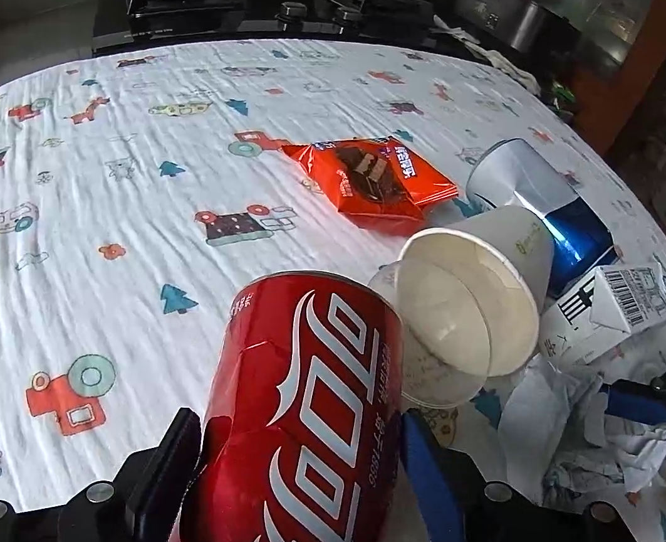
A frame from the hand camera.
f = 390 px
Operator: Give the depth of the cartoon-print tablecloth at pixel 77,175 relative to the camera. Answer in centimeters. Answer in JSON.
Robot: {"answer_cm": 21.0}
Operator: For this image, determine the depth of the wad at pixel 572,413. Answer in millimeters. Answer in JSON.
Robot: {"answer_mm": 160}
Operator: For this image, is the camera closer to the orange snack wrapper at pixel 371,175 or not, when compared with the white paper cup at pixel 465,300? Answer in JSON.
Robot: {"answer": false}
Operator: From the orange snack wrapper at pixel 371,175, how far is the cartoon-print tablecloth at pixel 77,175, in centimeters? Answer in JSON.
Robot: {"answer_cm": 18.9}
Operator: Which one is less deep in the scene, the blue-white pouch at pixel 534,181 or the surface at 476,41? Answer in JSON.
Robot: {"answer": "blue-white pouch at pixel 534,181"}
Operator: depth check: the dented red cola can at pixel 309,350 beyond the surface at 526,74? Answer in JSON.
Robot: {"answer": false}
